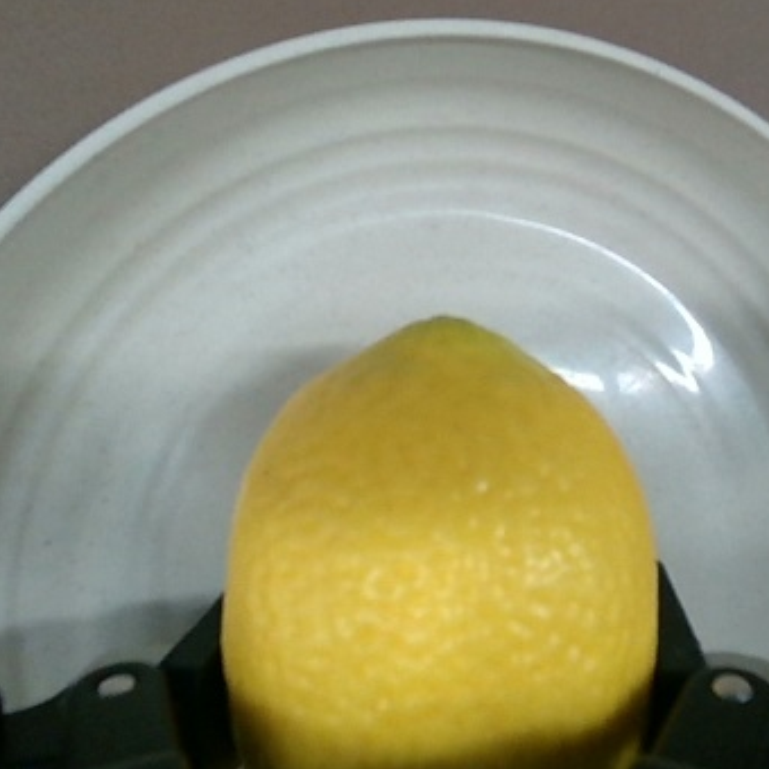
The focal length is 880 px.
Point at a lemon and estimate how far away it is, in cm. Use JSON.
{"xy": [442, 593], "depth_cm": 10.5}
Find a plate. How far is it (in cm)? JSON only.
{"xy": [340, 186], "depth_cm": 15.8}
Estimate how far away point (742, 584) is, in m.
0.176
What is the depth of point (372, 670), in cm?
10.4
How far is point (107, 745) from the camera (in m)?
0.097
